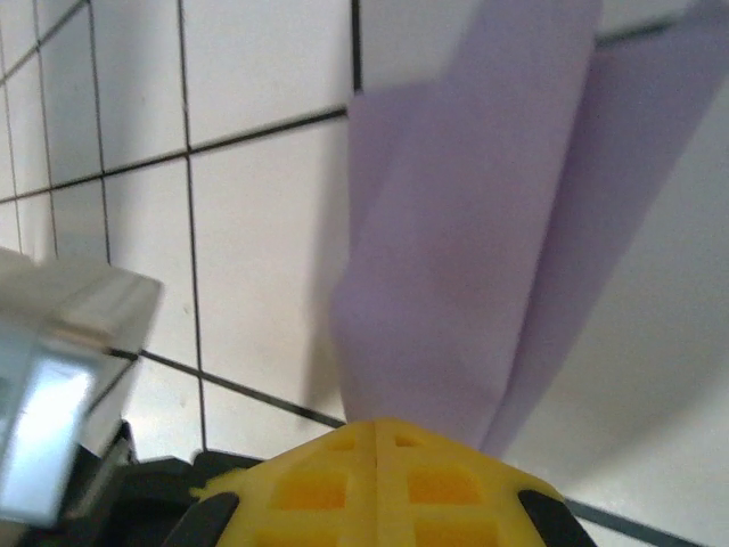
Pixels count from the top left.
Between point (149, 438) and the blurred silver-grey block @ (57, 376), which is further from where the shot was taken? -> Point (149, 438).
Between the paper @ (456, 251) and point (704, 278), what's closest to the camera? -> Point (704, 278).
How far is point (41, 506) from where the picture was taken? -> About 8.5cm.
